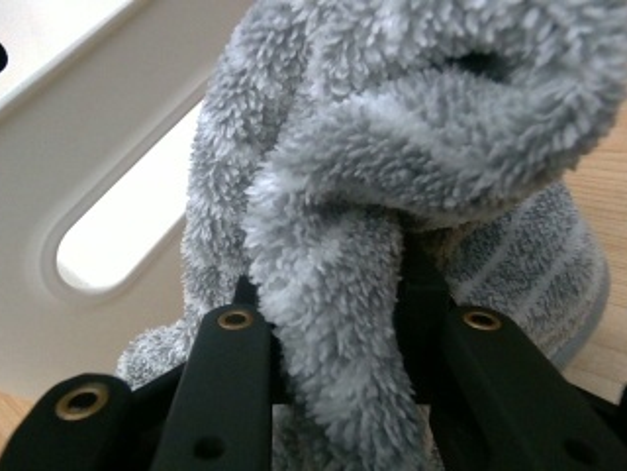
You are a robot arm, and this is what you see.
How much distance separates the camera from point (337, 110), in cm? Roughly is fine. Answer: About 7 cm
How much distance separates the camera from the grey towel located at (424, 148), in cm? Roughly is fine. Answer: About 7 cm
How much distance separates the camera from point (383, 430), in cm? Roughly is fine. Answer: About 7 cm
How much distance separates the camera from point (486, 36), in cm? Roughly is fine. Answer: About 6 cm
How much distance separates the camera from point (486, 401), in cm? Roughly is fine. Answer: About 6 cm
